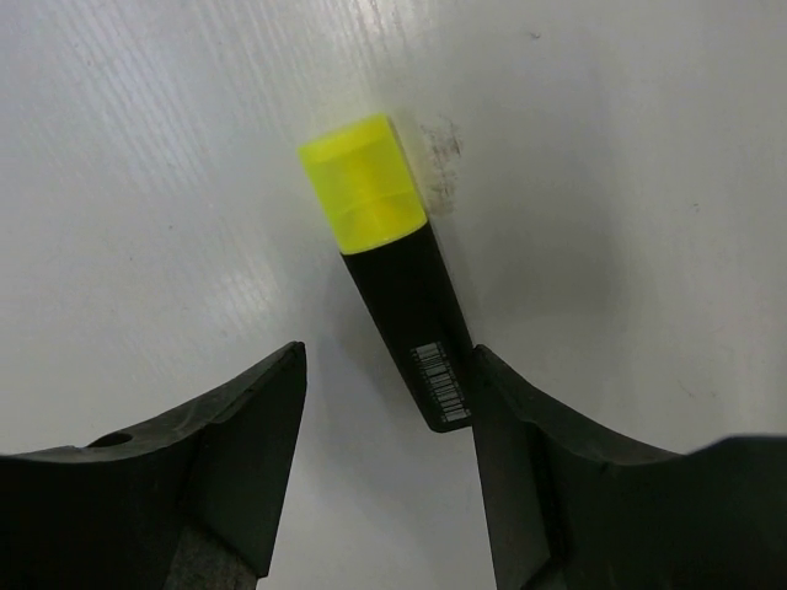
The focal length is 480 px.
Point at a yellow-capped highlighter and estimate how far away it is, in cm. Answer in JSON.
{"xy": [357, 166], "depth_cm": 12.6}
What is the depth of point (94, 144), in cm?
14.1
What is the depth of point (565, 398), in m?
0.171
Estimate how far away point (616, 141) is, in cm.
13.4
